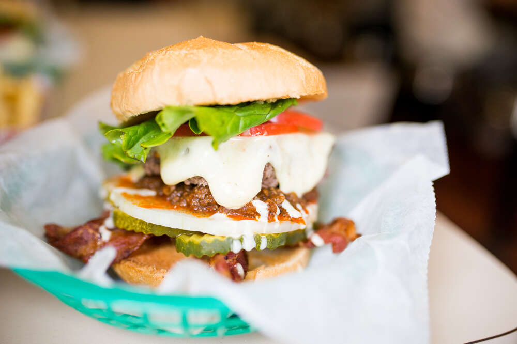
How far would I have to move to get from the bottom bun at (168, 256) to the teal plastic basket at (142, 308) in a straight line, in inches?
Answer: About 4 inches.
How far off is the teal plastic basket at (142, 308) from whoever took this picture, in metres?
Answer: Roughly 0.29 metres.
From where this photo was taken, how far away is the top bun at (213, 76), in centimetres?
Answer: It's roughly 34 centimetres from the lens.
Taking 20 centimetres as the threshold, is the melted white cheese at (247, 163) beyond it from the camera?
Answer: Yep
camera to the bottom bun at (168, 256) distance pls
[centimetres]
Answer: It's 38 centimetres away.
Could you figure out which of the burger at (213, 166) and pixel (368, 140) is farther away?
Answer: Pixel (368, 140) is the farther one.
